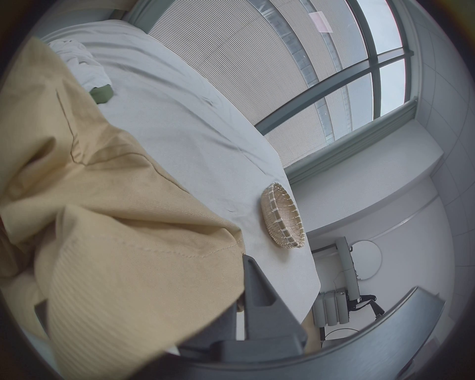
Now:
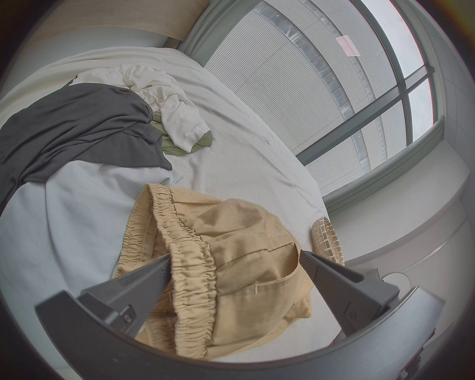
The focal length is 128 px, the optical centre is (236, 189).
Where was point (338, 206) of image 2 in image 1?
[302, 177]
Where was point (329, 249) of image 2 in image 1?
[280, 221]
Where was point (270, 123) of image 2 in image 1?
[223, 89]
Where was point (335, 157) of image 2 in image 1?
[296, 126]
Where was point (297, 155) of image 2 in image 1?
[256, 124]
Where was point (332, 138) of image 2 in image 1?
[293, 105]
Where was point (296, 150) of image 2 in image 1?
[256, 120]
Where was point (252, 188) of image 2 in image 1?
[159, 146]
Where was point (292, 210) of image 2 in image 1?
[230, 175]
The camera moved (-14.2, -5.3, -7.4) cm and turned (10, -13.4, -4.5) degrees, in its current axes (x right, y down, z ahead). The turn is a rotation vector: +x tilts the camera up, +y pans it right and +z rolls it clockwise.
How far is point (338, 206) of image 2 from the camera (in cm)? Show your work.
Same point in image 1: (302, 177)
Lens distortion: too large to triangulate
Depth by eye ≈ 149.2 cm
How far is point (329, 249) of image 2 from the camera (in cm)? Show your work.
Same point in image 1: (280, 221)
Lens distortion: too large to triangulate
Depth by eye ≈ 37.2 cm
